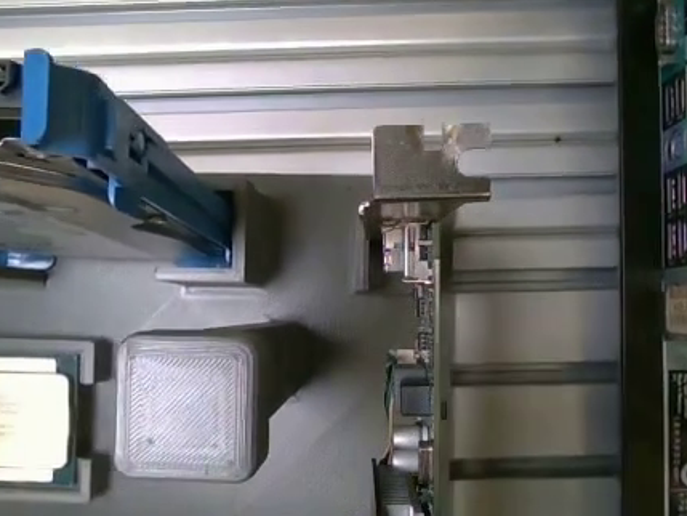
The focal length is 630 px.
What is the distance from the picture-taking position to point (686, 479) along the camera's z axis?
9.26 inches

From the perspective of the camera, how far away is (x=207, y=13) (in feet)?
0.927

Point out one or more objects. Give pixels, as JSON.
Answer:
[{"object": "upright gpu", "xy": [415, 338]}]

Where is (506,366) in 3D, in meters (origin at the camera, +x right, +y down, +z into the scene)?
(0.069, 0.046, 0.263)

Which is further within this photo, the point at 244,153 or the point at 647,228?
the point at 244,153

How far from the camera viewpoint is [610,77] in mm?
272

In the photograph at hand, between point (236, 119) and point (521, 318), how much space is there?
149mm

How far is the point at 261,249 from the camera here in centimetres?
24.9

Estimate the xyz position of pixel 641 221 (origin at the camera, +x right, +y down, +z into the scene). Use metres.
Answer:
(0.117, -0.014, 0.246)

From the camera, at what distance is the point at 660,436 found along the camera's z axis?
23.8 cm

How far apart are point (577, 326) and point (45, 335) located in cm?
22.5

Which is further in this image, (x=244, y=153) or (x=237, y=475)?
(x=244, y=153)

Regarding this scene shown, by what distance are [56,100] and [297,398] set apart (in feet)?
0.578

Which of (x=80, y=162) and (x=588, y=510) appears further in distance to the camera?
(x=588, y=510)

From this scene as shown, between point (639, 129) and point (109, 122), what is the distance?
20.7 cm

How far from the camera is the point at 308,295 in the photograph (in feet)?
0.866

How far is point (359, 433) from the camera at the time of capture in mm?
257

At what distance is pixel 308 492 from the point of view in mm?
256
